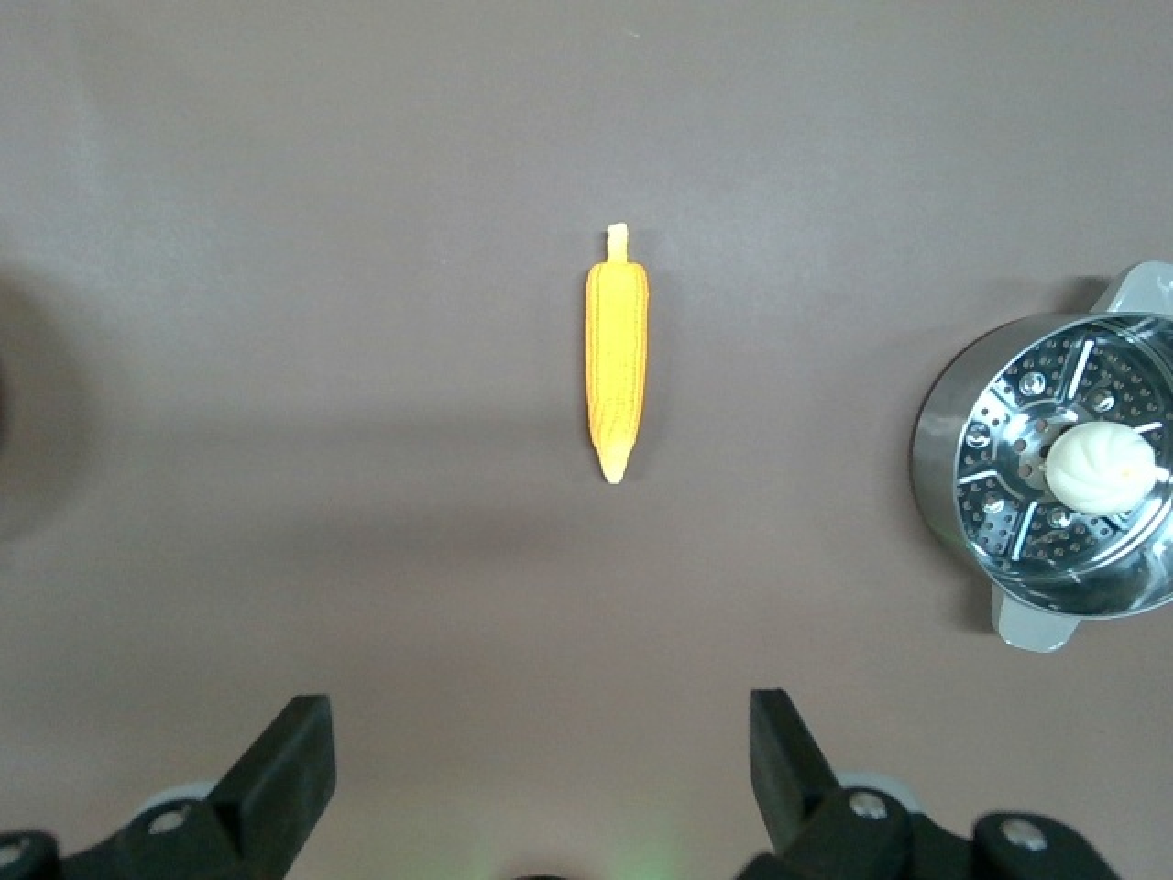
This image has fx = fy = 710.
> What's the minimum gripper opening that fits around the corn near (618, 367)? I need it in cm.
Something like 5.0 cm.
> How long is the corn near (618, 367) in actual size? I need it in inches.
Estimated 8.2 in.
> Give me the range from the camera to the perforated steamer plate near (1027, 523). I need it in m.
Looks like 0.617 m.
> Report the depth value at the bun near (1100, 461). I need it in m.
0.570 m, roughly.
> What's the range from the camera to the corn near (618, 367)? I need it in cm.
Roughly 56.4 cm from the viewpoint.
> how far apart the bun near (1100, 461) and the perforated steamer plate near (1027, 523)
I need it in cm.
7.9 cm or so.
